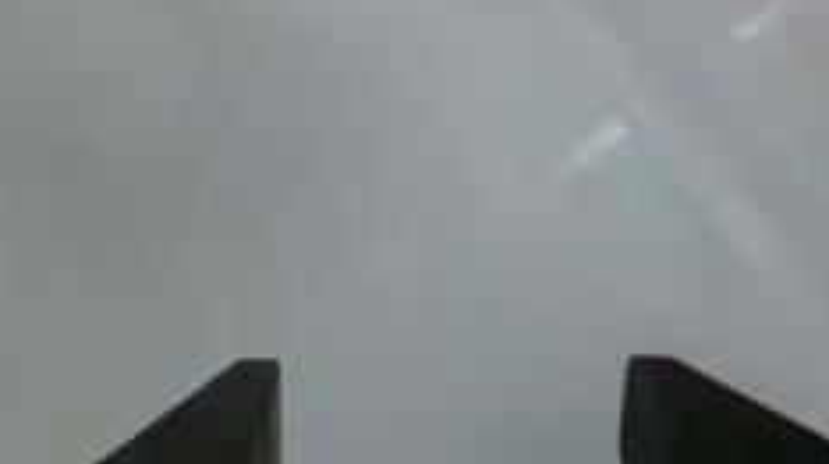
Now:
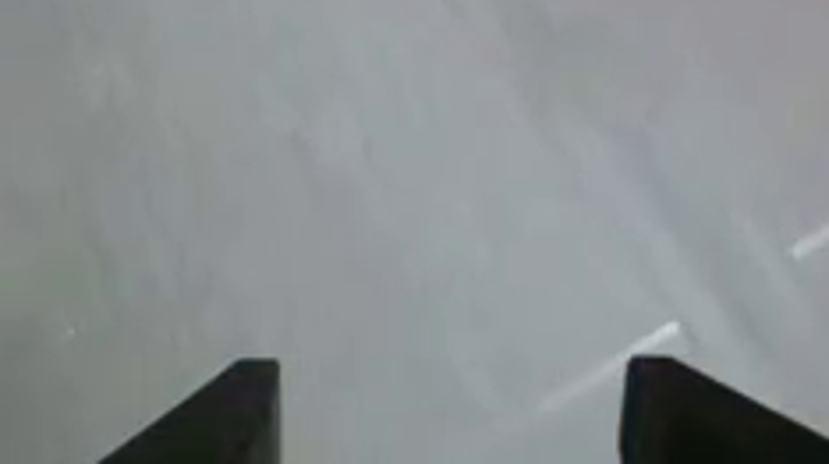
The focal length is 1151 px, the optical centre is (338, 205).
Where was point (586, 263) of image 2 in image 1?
[540, 227]
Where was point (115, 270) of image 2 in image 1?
[13, 264]
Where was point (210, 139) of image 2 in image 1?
[104, 103]
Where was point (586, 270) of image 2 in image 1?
[541, 235]
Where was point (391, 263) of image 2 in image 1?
[322, 239]
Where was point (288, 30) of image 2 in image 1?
out of view
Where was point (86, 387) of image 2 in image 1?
out of view
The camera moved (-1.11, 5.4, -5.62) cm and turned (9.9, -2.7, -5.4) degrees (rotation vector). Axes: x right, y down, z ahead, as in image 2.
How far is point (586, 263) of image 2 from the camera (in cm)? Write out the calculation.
Match in image 1: (540, 227)
Lens distortion: small
Corrected for the turn = (540, 227) rotated by (-9.9, 2.7, 5.4) degrees = (588, 452)
Shift in y = 452 − 263 = 189 px
Pixels from centre = 452 − 205 = 247 px
Depth = (focal length × move down − pixels from centre × move ahead) / shift = (1151 × 5.4 − 247 × (-5.62)) / 189 = (6215.4 − (-1388.14)) / 189 = 7603.54 / 189 = 40.2 cm
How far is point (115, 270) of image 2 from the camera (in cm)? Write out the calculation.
Match in image 1: (13, 264)
Lens distortion: small
Corrected for the turn = (13, 264) rotated by (-9.9, 2.7, 5.4) degrees = (51, 436)
Shift in y = 436 − 270 = 166 px
Pixels from centre = 436 − 205 = 231 px
Depth = (focal length × move down − pixels from centre × move ahead) / shift = (1151 × 5.4 − 231 × (-5.62)) / 166 = (6215.4 − (-1298.22)) / 166 = 7513.62 / 166 = 45.3 cm
